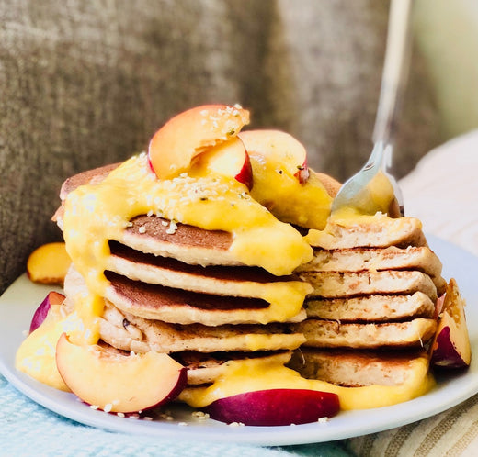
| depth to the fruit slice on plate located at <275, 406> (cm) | 29.6 |
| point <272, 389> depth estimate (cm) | 29.7 |
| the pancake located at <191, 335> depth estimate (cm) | 30.9 |
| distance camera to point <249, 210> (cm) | 30.7 |
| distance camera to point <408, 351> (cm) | 31.9 |
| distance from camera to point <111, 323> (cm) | 31.3 |
